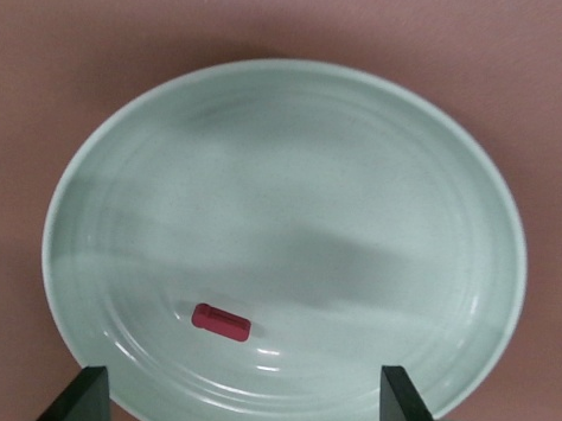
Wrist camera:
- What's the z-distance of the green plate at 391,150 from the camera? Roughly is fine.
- 184 millimetres
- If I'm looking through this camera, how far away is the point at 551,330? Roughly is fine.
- 227 millimetres
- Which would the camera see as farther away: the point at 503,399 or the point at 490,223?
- the point at 503,399
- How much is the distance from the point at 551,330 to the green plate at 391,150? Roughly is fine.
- 129 millimetres
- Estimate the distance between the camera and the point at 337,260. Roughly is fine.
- 209 millimetres
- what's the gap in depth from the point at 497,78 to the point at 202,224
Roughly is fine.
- 27 millimetres
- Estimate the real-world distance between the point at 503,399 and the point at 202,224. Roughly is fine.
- 187 millimetres
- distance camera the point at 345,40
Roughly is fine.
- 171 millimetres
